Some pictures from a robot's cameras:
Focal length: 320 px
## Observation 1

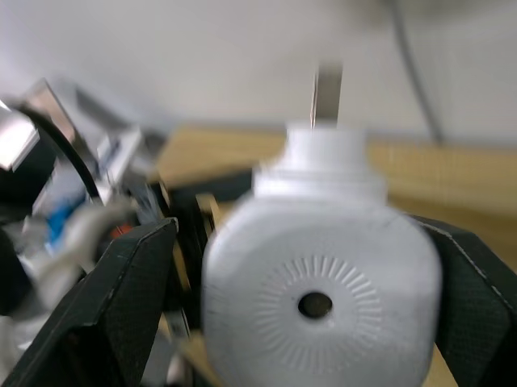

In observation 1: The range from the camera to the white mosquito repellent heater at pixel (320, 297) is 3.1 inches.
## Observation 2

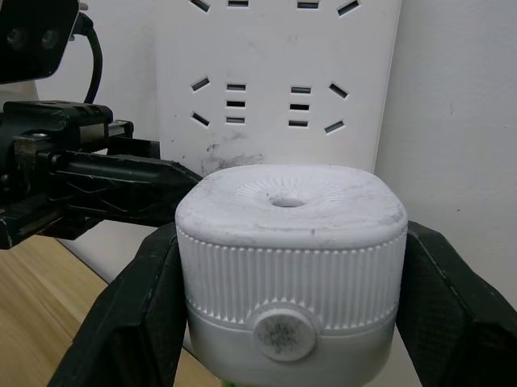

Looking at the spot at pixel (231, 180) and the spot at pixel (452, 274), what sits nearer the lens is the spot at pixel (452, 274).
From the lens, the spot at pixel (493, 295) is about 2.4 inches away.
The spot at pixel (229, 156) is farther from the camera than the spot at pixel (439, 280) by 2.1 inches.
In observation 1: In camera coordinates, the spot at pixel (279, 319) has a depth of 3.1 inches.
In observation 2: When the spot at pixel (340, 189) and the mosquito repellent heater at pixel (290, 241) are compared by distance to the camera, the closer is the mosquito repellent heater at pixel (290, 241).
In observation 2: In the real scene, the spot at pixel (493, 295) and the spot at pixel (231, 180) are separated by 2.7 inches, point to point.
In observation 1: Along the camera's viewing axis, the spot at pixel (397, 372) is 3.0 inches out.
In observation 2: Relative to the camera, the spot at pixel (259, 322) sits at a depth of 2.5 inches.
